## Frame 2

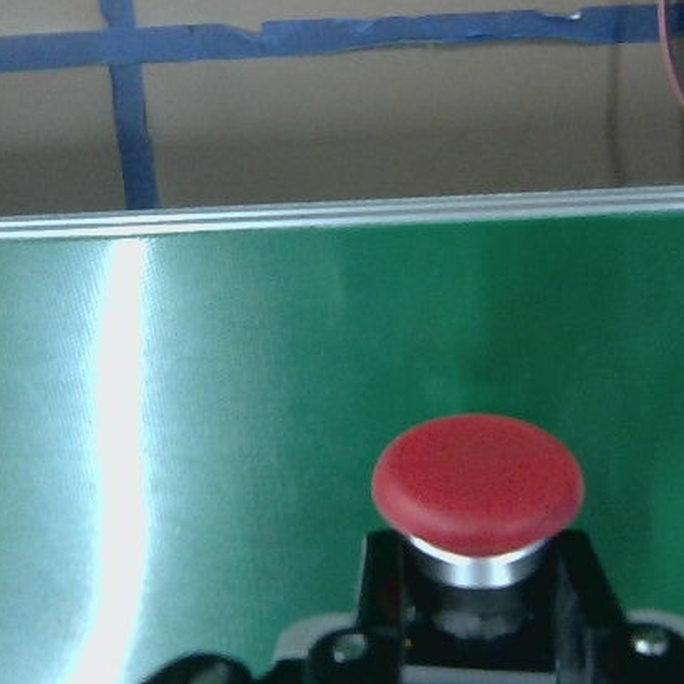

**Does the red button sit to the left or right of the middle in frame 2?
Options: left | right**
right

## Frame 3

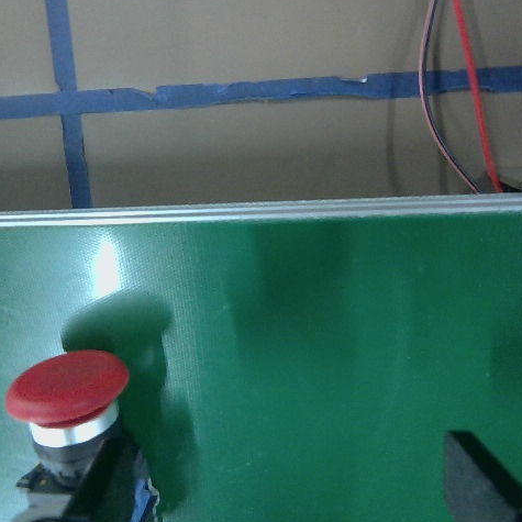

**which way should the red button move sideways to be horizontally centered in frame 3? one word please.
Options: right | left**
right

